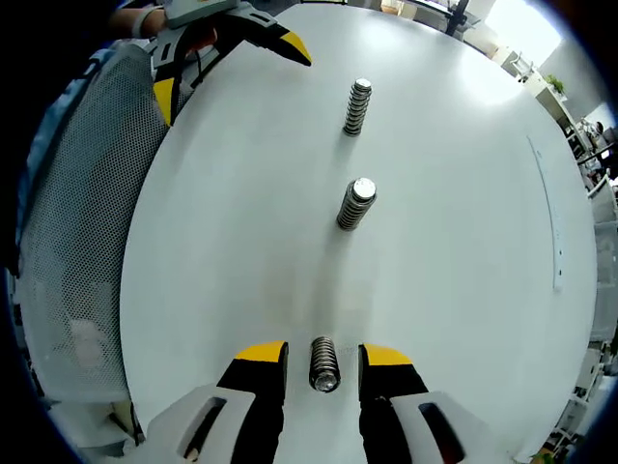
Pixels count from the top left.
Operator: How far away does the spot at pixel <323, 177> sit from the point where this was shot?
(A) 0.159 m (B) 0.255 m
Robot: (A)
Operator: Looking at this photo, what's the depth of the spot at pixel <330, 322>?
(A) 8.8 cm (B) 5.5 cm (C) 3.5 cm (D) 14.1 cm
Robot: (D)
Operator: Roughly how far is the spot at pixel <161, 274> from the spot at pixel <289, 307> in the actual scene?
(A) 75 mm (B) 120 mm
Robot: (B)
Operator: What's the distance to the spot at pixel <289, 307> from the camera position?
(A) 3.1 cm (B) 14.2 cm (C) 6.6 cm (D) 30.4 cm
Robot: (B)
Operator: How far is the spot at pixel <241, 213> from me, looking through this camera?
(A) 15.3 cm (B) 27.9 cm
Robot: (A)
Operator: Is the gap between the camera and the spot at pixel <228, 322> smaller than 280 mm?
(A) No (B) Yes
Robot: (B)
